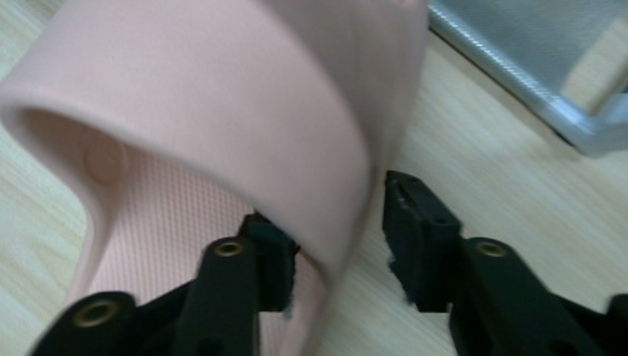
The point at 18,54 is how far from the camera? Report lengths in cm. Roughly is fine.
The point at 18,54 sits about 14 cm away.
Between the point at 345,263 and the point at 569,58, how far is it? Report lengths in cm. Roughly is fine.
About 14 cm apart.
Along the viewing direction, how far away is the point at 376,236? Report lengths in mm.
The depth is 137 mm.
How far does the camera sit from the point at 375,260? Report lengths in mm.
I'd say 142 mm.
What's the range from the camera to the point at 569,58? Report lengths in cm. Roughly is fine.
Close to 14 cm.
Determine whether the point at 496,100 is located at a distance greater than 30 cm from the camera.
No.
